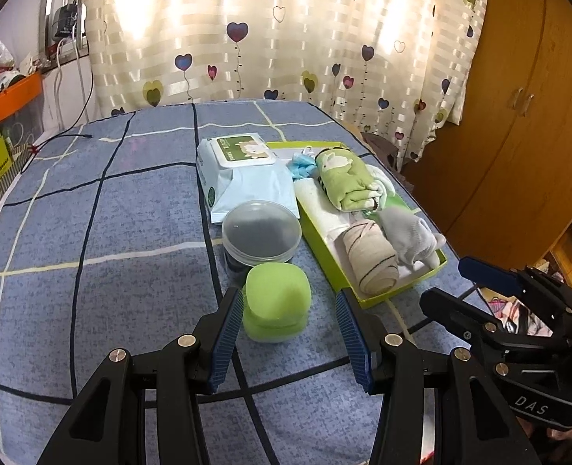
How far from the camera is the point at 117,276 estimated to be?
20.6 centimetres

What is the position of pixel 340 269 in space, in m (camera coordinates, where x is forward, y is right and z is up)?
(0.225, 0.051, -0.035)

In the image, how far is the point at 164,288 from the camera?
0.696ft

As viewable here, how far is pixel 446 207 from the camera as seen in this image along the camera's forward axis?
0.917m

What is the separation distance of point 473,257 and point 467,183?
91.8 centimetres

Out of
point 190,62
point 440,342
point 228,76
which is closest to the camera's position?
point 440,342

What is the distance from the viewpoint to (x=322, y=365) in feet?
0.619

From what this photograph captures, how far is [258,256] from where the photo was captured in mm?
190

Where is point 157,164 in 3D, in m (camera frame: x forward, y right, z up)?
(0.340, -0.207, 0.109)

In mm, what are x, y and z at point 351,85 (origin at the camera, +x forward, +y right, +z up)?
(731, 234, 527)

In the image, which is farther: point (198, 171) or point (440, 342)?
point (198, 171)

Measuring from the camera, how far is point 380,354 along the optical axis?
0.232 ft

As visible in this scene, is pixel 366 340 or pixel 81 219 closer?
pixel 366 340

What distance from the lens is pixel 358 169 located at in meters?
0.264

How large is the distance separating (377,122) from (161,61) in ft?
2.762

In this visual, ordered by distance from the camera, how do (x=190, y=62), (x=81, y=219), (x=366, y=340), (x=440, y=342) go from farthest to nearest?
(x=190, y=62), (x=81, y=219), (x=440, y=342), (x=366, y=340)

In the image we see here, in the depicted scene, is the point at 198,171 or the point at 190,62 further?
the point at 190,62

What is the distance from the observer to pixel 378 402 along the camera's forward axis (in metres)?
0.166

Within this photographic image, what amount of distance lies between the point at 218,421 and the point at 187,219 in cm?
22.0

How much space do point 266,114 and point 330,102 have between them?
1.069 ft

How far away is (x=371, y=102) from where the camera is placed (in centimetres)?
82.7

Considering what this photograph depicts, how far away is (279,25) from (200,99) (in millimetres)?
306

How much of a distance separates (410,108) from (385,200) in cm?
75.7
